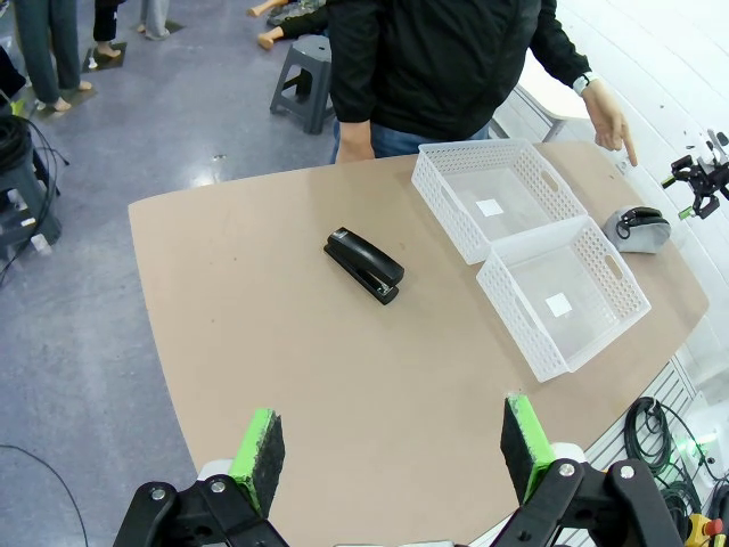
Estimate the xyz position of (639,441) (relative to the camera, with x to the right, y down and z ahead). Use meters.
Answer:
(0.584, 0.321, 0.726)

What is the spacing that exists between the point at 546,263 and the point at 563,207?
0.135m

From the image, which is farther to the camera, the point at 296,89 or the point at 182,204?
the point at 296,89

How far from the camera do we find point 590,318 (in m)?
0.664

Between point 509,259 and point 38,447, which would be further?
point 38,447

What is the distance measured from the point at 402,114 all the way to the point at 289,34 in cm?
225.5

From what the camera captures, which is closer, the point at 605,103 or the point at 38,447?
the point at 605,103

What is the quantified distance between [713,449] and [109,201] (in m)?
2.301

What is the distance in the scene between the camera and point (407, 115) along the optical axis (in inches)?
29.34

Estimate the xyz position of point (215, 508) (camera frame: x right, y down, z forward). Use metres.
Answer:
(-0.040, 0.054, 0.089)

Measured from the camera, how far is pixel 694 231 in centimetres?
150.9

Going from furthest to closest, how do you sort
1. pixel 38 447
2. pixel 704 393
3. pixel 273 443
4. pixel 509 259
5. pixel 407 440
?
1. pixel 704 393
2. pixel 38 447
3. pixel 509 259
4. pixel 407 440
5. pixel 273 443

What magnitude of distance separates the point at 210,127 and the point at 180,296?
5.850 feet

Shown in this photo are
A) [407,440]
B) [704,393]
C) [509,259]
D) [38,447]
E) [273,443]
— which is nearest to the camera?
[273,443]

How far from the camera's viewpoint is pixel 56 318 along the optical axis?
4.056ft

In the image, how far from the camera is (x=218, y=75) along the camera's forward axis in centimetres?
214.5

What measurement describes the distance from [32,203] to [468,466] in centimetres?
169.2

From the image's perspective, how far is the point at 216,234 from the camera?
0.539 meters

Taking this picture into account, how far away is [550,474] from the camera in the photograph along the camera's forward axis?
0.313 feet

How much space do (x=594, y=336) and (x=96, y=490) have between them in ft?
4.737

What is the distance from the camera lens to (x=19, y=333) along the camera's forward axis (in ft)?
3.792

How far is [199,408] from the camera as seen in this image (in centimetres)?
42.1

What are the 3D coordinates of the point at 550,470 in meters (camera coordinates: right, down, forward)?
(0.048, 0.048, 0.098)
